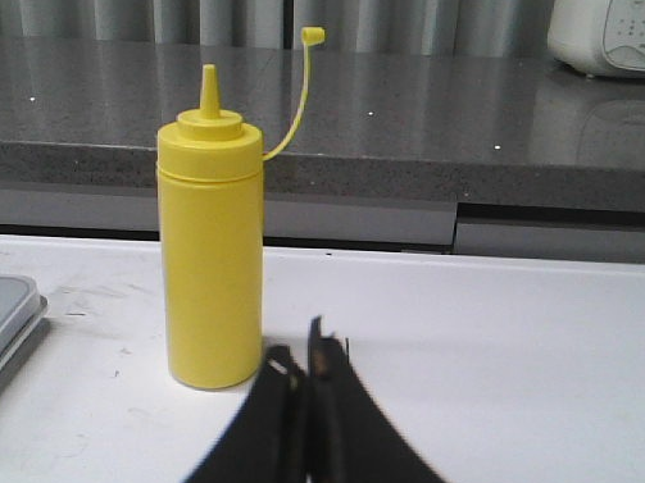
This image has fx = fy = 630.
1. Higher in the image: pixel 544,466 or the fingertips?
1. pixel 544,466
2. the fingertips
2.
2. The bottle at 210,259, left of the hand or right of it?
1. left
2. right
1.
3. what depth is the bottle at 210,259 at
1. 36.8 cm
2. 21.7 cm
1.
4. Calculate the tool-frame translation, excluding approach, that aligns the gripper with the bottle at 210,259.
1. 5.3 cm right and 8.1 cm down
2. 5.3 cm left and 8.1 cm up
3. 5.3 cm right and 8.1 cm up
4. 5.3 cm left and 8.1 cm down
4.
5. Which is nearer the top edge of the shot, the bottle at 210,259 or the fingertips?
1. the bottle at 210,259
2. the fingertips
1.
